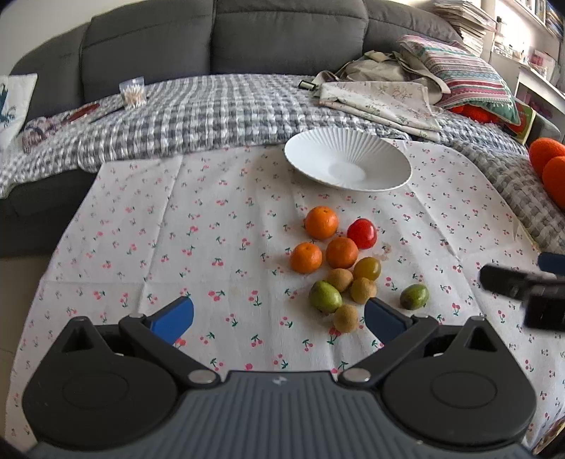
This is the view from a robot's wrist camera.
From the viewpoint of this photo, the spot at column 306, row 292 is 28 cm away.
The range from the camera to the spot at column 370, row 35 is 77 cm.
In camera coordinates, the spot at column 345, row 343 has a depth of 23 cm.
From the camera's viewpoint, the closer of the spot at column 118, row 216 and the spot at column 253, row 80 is the spot at column 118, row 216.
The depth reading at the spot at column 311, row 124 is 50 cm.
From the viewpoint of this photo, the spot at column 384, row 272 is 29 cm away.
